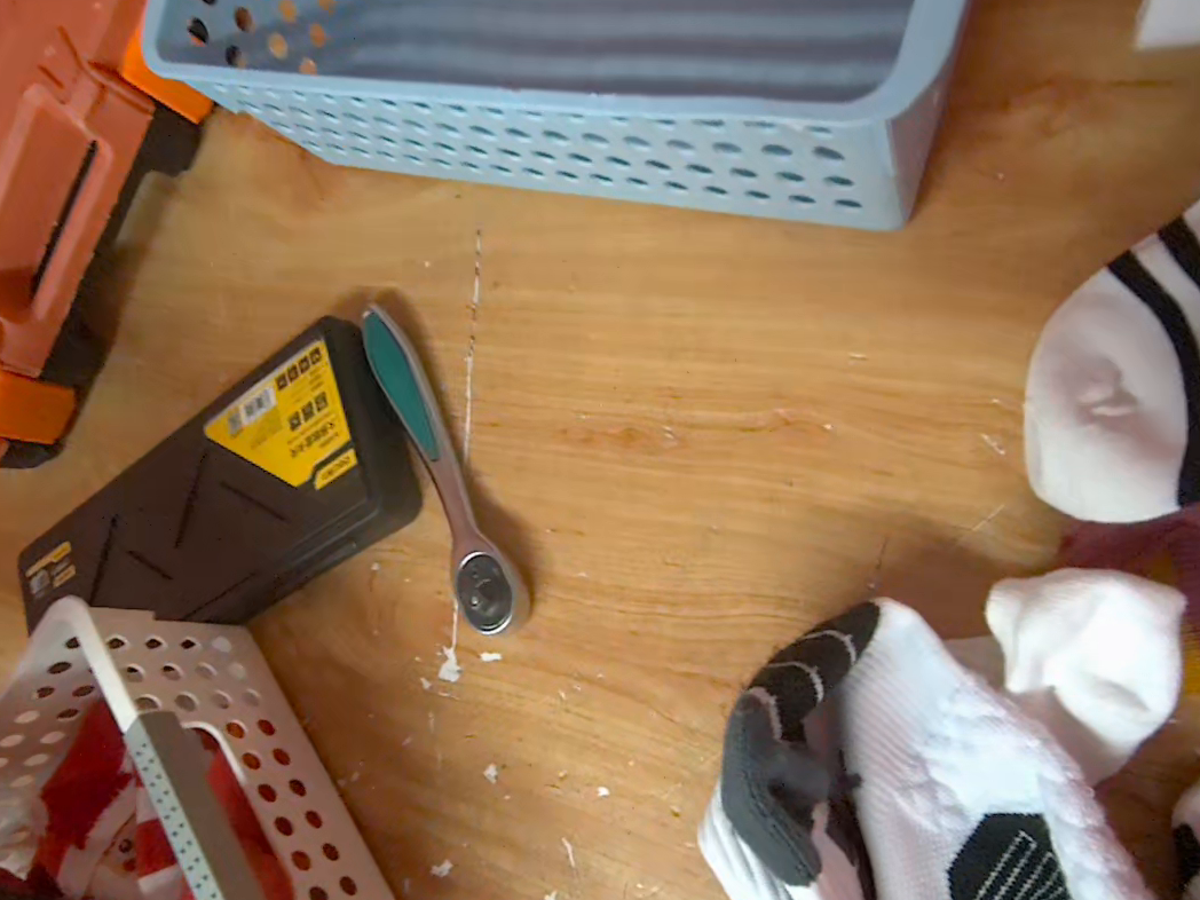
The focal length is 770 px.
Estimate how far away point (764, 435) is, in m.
0.269
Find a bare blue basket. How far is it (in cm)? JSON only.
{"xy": [700, 50], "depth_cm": 28.5}
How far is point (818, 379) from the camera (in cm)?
26.2
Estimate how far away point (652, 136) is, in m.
0.228
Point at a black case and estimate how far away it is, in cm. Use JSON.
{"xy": [196, 537], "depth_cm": 35.8}
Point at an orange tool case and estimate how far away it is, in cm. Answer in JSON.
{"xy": [21, 136], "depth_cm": 38.3}
